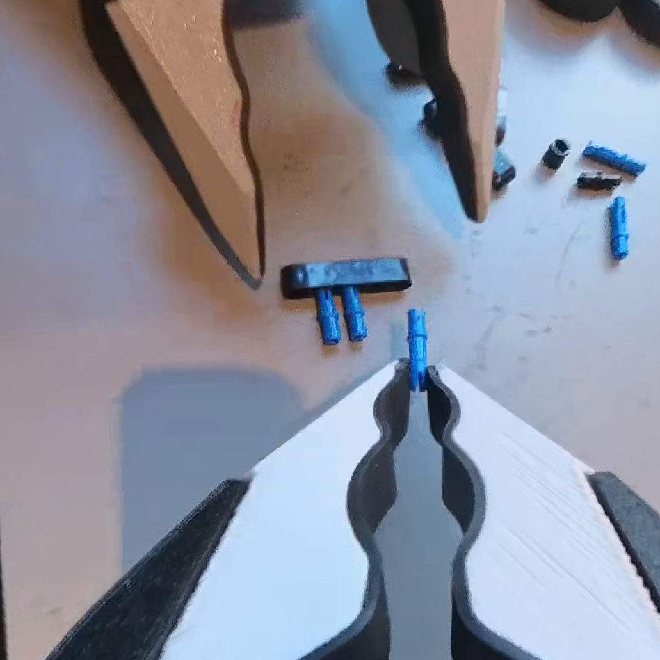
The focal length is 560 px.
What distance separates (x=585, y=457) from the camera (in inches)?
6.39

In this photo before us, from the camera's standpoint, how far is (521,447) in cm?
9.7

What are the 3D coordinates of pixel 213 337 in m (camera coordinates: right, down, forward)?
(-0.031, 0.005, 0.171)

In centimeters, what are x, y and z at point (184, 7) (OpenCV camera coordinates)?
(-2.7, -6.4, 13.8)

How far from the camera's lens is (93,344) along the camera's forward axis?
6.59 inches

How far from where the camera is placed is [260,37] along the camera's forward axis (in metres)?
0.219

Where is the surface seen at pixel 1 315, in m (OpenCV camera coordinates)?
(-0.084, -0.001, 0.169)

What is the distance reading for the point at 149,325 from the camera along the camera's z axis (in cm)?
17.1

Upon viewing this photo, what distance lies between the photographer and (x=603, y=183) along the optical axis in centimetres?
20.5

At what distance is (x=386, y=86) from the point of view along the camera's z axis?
21.7 centimetres

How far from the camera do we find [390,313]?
0.586 feet

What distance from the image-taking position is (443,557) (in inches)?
5.79
